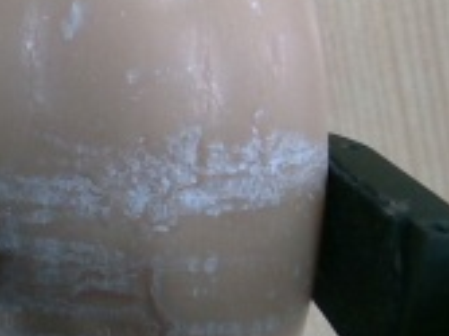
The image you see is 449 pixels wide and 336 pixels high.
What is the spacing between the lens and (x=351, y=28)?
0.162 meters

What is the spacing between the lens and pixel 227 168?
0.224ft

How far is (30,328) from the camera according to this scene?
2.69 inches

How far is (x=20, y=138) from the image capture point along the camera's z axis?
6.3cm

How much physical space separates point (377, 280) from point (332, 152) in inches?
0.84

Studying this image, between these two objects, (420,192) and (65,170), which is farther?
(420,192)

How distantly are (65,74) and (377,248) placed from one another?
44 mm

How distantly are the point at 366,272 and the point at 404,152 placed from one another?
99mm

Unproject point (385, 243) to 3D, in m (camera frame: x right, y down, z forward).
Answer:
(0.019, 0.009, 0.077)

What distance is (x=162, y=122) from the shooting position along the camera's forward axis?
0.064 metres

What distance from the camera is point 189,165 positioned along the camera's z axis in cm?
6.6

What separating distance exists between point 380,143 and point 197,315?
11.4 cm

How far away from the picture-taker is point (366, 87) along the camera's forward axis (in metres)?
0.168

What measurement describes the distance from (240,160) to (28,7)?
30 mm

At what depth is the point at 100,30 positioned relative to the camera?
62 millimetres

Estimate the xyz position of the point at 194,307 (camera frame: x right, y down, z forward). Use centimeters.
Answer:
(-0.4, 1.6, 7.0)

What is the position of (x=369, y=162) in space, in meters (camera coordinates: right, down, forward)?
(0.020, -0.001, 0.091)

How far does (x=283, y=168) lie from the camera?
73mm

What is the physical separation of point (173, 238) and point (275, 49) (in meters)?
0.024
